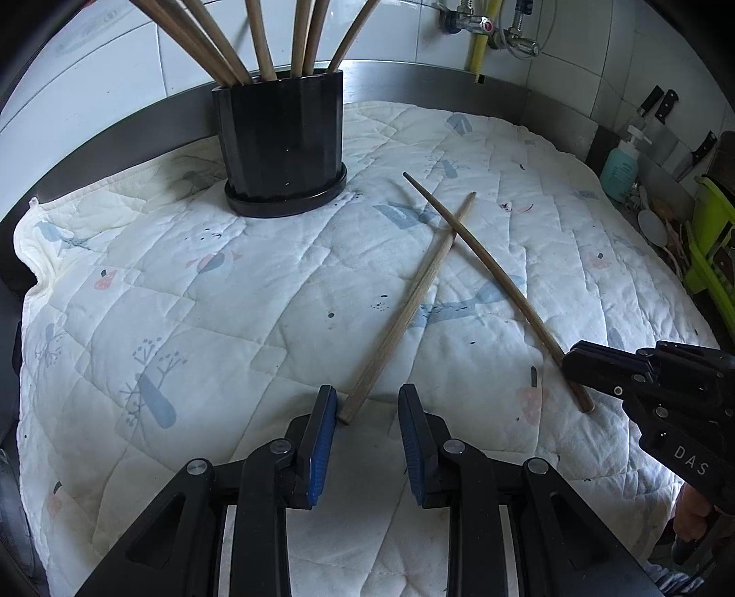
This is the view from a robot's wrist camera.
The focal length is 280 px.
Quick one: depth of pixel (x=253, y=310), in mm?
153 mm
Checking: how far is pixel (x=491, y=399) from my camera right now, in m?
0.128 m
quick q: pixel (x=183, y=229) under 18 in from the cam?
Yep
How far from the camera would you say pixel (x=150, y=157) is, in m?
0.190 m
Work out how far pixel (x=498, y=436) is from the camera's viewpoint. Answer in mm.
117 mm
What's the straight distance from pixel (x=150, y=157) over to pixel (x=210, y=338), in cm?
22.8 cm
